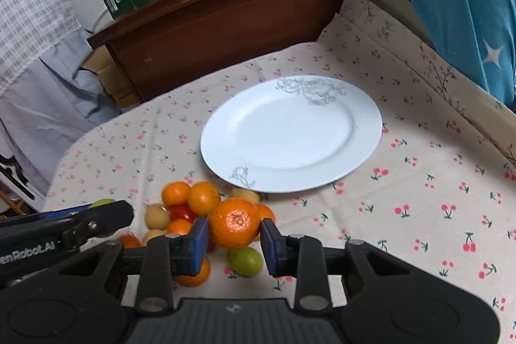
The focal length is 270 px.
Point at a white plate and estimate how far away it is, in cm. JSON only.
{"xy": [298, 132], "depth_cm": 29.7}
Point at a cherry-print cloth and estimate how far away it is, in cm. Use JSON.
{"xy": [441, 195], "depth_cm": 18.4}
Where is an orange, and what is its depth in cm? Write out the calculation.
Pixel: (235, 220)
Endpoints: (234, 198), (234, 249)
Apparent size = 249 − 198 = 51 px
Real size ≈ 2.9 cm
Distance = focal length × real size / apparent size = 270 × 2.9 / 51 = 15.4 cm
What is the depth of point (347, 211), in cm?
21.4
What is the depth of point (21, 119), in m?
0.577
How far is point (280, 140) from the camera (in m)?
0.298
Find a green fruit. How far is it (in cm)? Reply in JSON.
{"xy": [245, 261], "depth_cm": 19.7}
